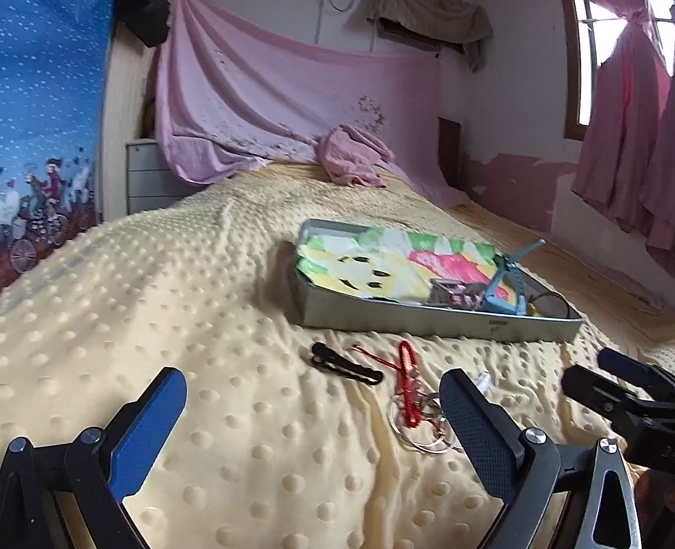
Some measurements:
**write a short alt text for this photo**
a gripper's view of a bed with a shallow tray and a few small accessories lying on it.

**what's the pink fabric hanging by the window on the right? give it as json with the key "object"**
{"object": "curtain"}

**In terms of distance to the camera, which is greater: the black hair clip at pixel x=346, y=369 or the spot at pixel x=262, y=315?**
the spot at pixel x=262, y=315

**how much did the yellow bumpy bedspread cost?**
can't tell from the photo

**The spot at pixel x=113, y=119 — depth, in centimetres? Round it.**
around 92 cm

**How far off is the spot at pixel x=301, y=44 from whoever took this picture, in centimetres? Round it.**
around 142 cm

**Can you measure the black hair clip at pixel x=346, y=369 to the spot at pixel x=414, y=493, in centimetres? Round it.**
around 9 cm

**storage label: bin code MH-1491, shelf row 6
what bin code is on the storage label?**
the bin code is MH-1491.

